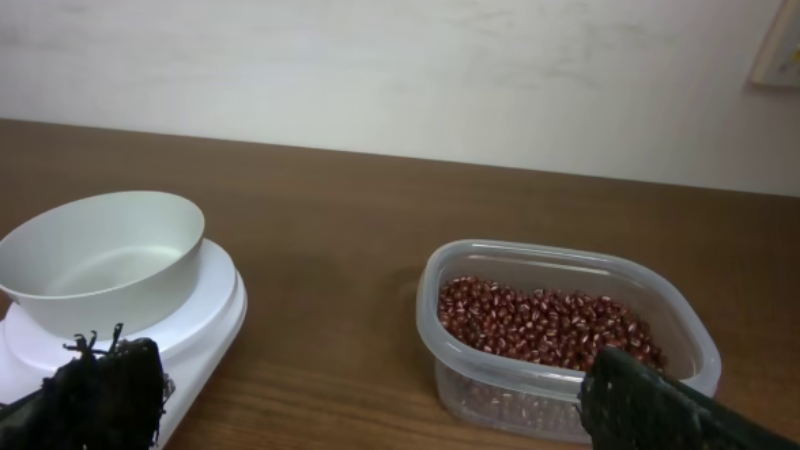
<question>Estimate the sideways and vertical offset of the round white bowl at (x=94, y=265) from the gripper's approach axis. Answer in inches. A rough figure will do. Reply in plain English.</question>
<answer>To center the round white bowl at (x=94, y=265) on the tool axis, the gripper moves 8 in left and 4 in down.</answer>
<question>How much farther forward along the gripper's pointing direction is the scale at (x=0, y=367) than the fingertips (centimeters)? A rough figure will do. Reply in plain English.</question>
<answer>Moving straight along its axis, the tool tip reaches the level of the scale at (x=0, y=367) after 13 cm.</answer>
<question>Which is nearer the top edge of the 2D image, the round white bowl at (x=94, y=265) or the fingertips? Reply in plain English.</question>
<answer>The round white bowl at (x=94, y=265) is nearer the top of the 2D image than the fingertips.</answer>
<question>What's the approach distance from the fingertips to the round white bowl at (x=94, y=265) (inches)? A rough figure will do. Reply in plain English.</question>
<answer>For the fingertips to be even with the round white bowl at (x=94, y=265), the arm must advance 8 in.</answer>
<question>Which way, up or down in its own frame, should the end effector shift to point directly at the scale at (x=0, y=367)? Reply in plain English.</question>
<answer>For pointing at the scale at (x=0, y=367), the required vertical shift in the gripper's frame is down.</answer>
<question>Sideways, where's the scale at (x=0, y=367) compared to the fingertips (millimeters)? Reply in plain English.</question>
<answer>With respect to the gripper tips, the lateral displacement of the scale at (x=0, y=367) is 230 mm left.</answer>
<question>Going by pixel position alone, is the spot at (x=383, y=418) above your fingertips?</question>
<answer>No.</answer>
